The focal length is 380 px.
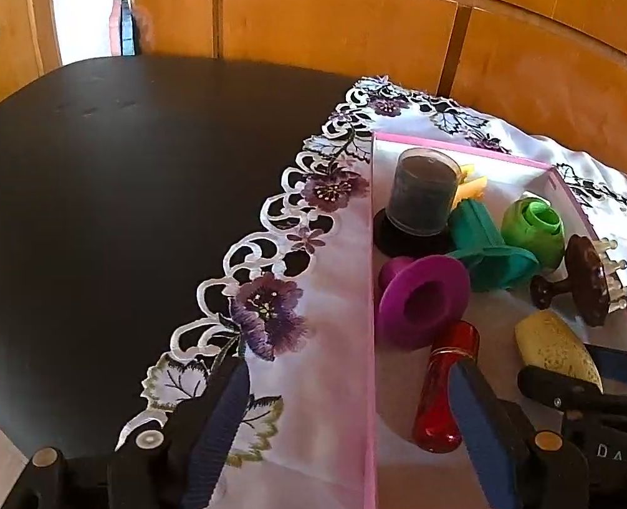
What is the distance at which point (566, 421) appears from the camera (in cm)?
11.6

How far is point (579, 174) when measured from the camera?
0.382 m

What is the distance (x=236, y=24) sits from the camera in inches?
21.72

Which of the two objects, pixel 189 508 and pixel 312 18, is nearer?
pixel 189 508

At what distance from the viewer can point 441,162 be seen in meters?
0.236

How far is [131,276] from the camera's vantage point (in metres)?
0.247

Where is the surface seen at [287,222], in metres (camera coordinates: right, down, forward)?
(-0.020, -0.024, 0.290)

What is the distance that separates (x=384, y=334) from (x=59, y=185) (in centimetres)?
34.0

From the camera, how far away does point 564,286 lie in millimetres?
222

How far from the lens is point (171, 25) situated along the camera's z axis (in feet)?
1.982

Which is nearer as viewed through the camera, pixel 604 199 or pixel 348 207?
pixel 348 207

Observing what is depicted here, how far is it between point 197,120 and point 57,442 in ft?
1.172

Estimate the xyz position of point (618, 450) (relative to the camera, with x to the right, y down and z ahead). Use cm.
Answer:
(10.8, 7.1, 9.1)

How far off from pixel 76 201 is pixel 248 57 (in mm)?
417

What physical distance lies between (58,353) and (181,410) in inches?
6.95

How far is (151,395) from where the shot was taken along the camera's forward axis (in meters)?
0.187

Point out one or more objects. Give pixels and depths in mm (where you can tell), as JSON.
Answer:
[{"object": "dark bench", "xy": [70, 201], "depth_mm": 305}, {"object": "red tube", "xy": [439, 389]}]
